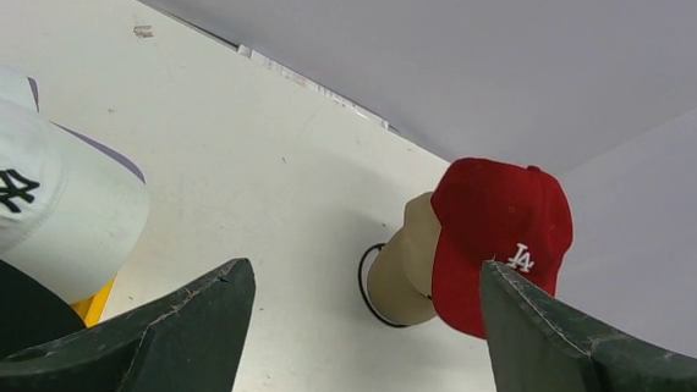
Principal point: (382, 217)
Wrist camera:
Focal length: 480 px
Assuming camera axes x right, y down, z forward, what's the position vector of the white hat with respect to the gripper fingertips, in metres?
(-0.275, -0.032, 0.285)

